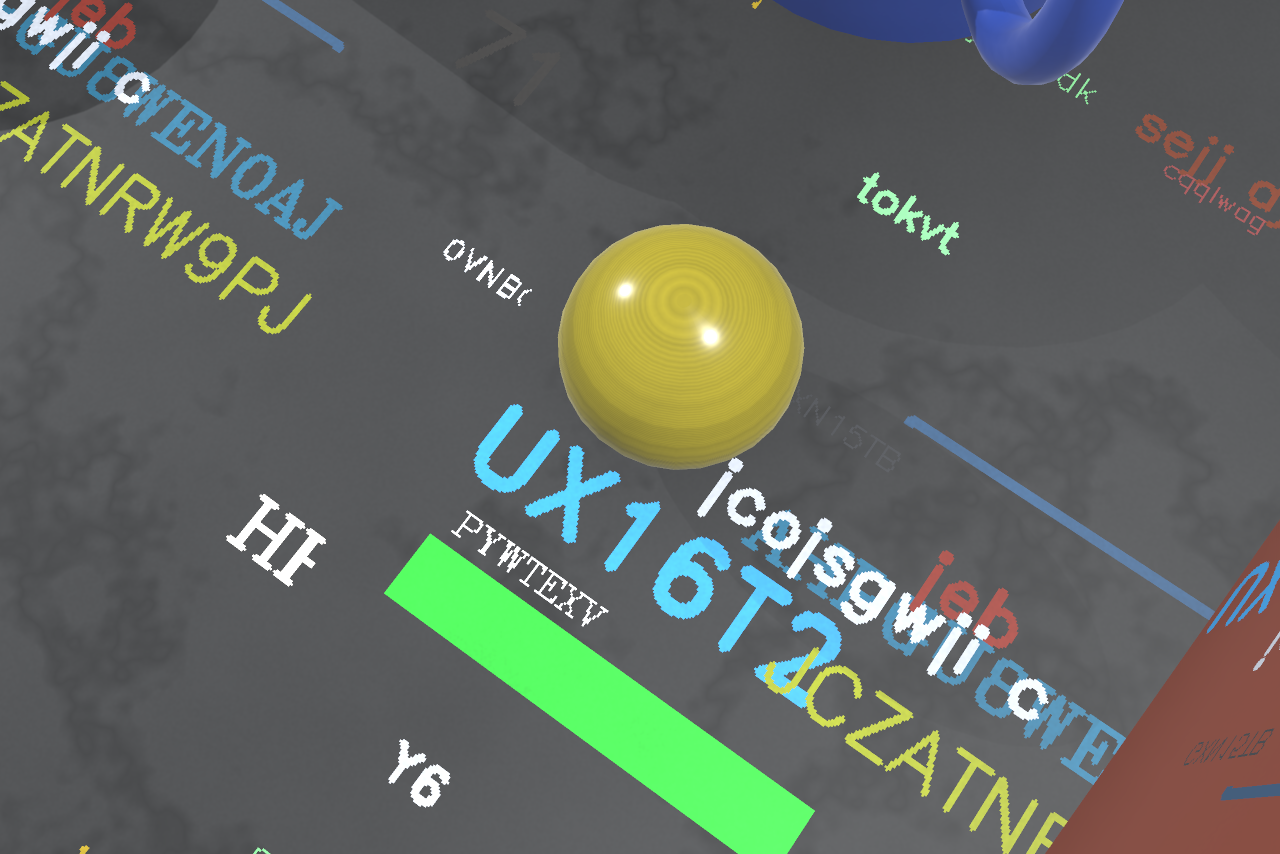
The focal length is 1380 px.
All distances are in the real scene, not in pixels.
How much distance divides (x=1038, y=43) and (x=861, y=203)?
0.05 m

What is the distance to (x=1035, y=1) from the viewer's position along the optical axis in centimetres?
26.1

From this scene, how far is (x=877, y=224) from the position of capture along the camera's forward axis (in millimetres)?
252

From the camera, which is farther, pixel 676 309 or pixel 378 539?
pixel 378 539

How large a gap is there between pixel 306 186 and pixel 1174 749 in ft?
0.57

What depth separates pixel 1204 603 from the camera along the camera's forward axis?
0.23 m

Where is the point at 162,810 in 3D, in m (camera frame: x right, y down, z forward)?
(-0.077, 0.062, 0.222)

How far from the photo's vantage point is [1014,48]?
8.48 inches

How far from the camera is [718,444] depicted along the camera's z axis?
0.699 feet

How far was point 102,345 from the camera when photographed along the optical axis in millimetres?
245

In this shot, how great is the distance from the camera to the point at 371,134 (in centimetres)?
25.8

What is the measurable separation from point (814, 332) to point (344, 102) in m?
0.10

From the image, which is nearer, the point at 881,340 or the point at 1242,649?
the point at 1242,649

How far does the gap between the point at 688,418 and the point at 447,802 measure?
74 millimetres

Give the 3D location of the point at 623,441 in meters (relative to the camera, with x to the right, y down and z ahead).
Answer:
(-0.003, 0.002, 0.215)

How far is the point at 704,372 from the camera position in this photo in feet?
0.67

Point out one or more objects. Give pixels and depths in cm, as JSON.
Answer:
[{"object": "ball", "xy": [680, 346], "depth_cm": 20.4}]

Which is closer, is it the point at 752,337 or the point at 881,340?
the point at 752,337
